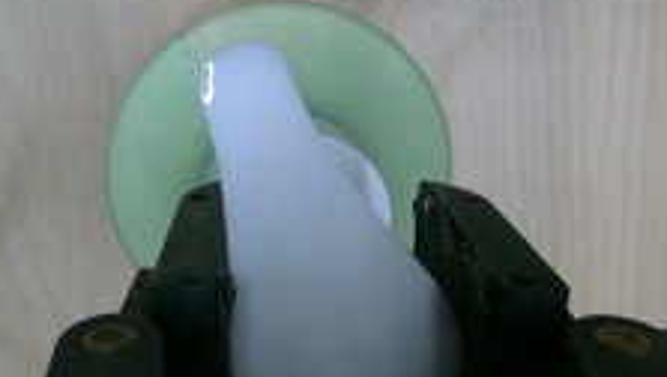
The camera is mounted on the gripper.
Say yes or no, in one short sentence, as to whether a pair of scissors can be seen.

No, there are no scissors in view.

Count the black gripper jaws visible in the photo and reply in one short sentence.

There are two black gripper jaws.

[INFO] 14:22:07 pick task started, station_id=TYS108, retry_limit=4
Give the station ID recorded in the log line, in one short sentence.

The station ID is TYS108.

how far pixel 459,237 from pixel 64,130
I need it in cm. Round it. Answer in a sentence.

My estimate is 26 centimeters.

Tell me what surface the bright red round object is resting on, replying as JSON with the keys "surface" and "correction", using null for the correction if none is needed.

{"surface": "pale wood-grain surface", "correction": "The round object is light green, not bright red."}

